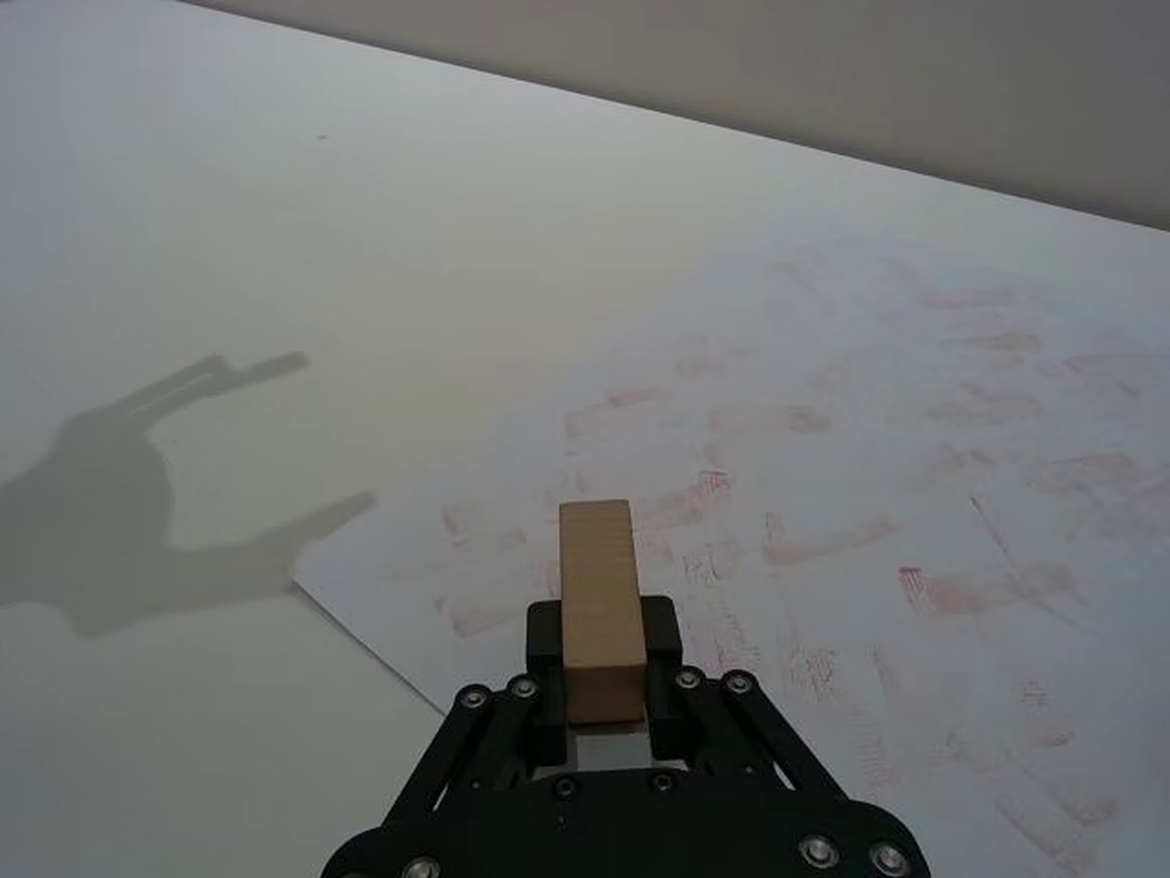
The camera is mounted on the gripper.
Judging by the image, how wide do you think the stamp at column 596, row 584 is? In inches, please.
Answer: 0.7
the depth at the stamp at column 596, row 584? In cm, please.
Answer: 16.9
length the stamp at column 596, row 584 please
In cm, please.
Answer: 5.2
